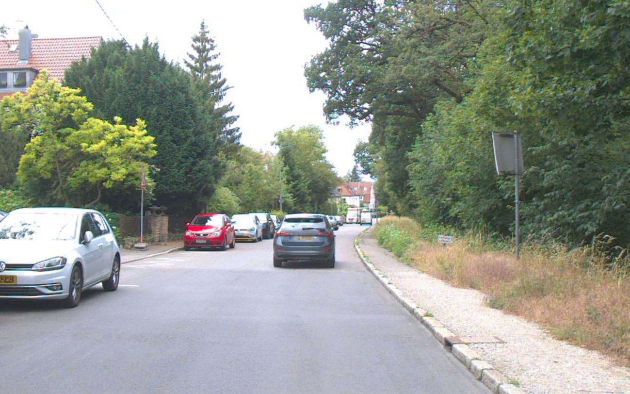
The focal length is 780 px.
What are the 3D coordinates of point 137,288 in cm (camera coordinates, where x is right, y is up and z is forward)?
(-343, -170, 1503)

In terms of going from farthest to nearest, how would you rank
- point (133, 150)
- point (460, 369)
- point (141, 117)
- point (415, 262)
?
point (141, 117) > point (133, 150) > point (415, 262) > point (460, 369)

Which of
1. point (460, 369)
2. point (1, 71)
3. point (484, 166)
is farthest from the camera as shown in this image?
point (1, 71)

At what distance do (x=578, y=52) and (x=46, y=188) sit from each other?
2337cm

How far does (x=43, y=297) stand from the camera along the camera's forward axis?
36.2 ft

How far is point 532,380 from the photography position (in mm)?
6854

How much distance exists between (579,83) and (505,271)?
3617 mm

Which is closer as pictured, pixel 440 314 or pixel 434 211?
pixel 440 314

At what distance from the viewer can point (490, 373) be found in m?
7.27

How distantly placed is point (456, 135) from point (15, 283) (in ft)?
68.9

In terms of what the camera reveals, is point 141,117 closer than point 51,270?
No

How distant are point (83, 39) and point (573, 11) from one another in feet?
151

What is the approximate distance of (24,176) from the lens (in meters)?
29.7

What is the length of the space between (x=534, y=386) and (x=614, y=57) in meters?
7.89

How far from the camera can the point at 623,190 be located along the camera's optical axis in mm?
18095

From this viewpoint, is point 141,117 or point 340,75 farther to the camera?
point 340,75

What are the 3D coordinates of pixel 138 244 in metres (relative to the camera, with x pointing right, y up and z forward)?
(-6.59, -1.71, 29.07)

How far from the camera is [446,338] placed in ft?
30.5

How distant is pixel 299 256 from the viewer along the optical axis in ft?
68.9

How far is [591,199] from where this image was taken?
740 inches

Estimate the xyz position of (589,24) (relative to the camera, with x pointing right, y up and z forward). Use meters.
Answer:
(4.19, 2.52, 12.14)

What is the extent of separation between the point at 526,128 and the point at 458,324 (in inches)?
467

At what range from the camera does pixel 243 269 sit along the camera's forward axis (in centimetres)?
2049
